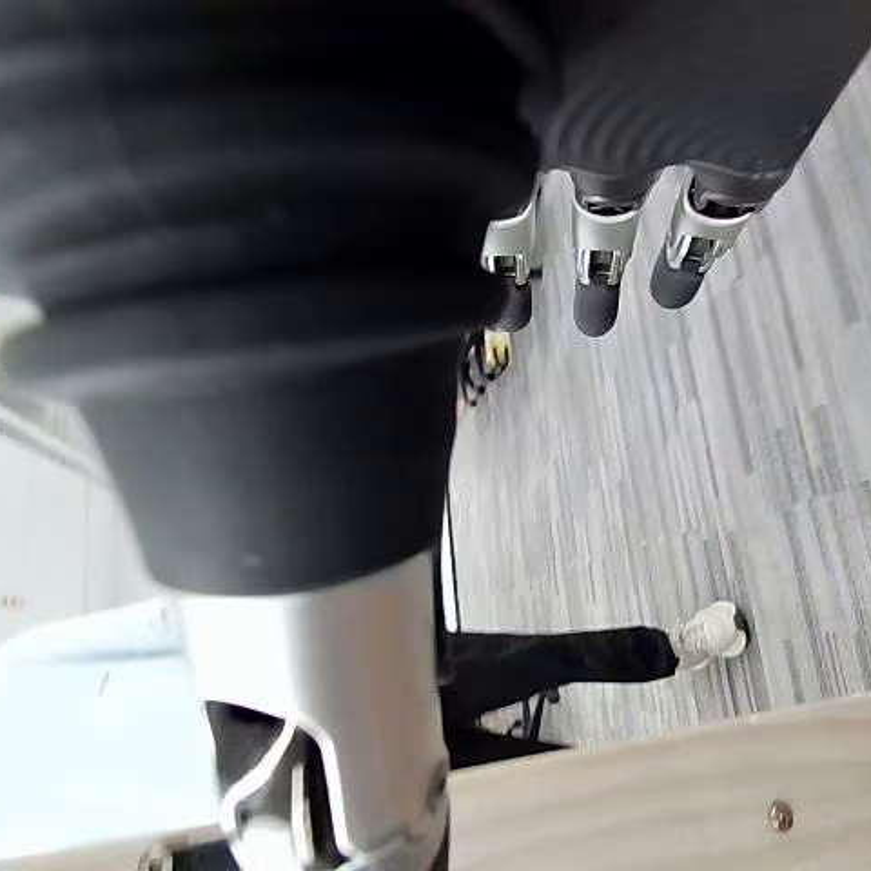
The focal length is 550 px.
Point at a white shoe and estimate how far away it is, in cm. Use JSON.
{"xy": [714, 634], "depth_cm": 99.5}
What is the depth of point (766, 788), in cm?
22.9
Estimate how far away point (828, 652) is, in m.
0.89
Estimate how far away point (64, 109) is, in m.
0.05
